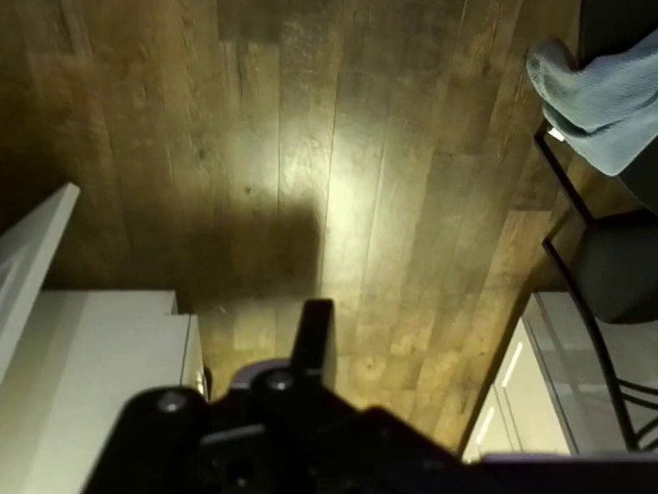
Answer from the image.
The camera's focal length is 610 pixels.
| distance from camera to the surface at (60, 440) | 1.78 metres. |
| straight-line distance the surface at (112, 23) to the surface at (438, 309) | 1.43 metres. |
| the surface at (650, 405) depth from viewpoint | 1.64 metres. |
| depth to the surface at (219, 449) | 0.11 metres. |
